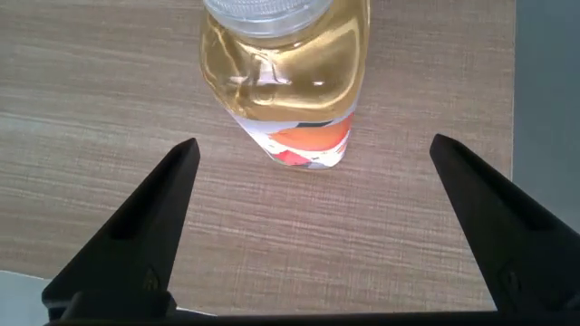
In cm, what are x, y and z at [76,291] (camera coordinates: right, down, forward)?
(-4.5, 2.7, 6.2)

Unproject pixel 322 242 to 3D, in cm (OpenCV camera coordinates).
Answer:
(2.4, 5.8, 21.5)

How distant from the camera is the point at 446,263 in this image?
206 mm

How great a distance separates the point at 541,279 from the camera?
0.067 meters

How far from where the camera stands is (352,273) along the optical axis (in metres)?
0.208

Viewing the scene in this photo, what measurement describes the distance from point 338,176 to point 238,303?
0.385ft

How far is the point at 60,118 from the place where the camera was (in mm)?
259

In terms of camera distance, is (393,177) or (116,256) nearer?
(116,256)

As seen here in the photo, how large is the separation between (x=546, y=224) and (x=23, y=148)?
35.1 cm

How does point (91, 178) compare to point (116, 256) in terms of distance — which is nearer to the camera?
point (116, 256)

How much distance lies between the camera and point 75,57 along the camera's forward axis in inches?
10.61

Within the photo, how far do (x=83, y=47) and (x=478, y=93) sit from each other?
34.2cm

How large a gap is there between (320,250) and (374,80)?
0.137 metres

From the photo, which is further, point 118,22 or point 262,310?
point 118,22

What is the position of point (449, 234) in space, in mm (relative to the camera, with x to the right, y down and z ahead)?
(113, 51, 209)

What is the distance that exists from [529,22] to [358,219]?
0.221 m

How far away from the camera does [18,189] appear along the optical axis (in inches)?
9.84

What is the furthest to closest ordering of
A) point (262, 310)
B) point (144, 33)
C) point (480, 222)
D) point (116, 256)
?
point (144, 33), point (262, 310), point (480, 222), point (116, 256)

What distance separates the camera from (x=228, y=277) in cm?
21.6

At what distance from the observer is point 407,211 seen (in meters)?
0.213

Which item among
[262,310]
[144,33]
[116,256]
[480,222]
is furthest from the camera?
[144,33]

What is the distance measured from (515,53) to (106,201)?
0.352 metres

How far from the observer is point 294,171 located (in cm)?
22.6
